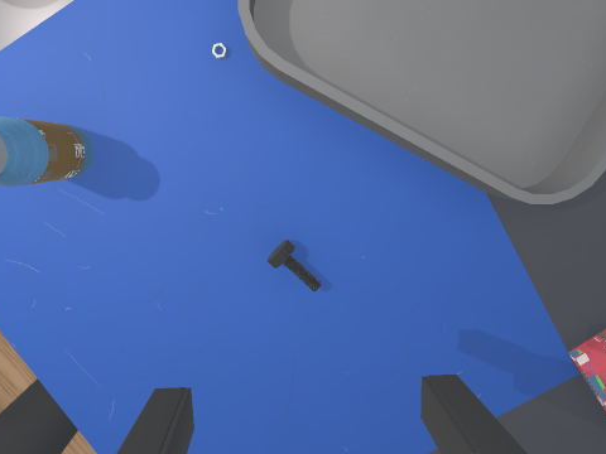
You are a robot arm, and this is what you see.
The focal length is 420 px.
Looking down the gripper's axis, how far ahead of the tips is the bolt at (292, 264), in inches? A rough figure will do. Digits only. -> 8
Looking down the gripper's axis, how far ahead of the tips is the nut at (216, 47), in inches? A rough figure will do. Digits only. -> 9
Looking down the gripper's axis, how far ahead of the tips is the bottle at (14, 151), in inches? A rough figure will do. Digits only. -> 5
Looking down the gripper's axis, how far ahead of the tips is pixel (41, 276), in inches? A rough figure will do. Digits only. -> 9
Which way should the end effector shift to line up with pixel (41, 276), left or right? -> left
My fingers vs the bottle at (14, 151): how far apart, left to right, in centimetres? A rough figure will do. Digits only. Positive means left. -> 16
